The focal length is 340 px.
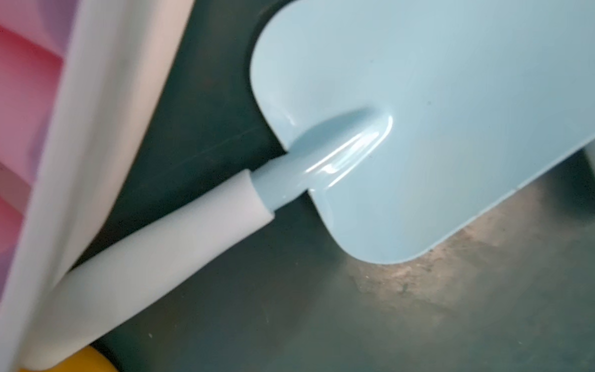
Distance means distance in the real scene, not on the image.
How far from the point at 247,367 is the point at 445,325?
0.274 ft

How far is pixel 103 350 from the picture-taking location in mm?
146

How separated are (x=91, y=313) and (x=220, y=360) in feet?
0.206

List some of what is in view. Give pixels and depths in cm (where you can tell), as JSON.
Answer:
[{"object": "blue shovel", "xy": [481, 74], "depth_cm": 9.2}, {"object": "mat", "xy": [299, 336], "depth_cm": 14.1}, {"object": "white tub", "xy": [117, 74]}]

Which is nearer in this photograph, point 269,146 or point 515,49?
point 515,49

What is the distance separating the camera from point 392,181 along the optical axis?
0.105m

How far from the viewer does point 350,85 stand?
0.097 meters

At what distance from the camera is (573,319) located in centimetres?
13.4

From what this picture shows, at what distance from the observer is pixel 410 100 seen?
0.318ft

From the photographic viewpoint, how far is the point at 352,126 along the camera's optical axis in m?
0.101

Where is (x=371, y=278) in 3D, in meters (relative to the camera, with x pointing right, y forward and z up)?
(0.026, 0.129, -0.032)

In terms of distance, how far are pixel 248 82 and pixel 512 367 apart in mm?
145

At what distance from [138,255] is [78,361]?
62 millimetres

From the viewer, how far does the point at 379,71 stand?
0.312 feet

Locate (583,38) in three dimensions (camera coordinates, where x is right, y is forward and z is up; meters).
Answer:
(0.064, 0.086, 0.032)

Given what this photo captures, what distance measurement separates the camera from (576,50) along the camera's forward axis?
8.7 centimetres

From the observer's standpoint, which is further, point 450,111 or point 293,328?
point 293,328

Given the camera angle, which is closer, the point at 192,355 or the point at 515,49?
the point at 515,49
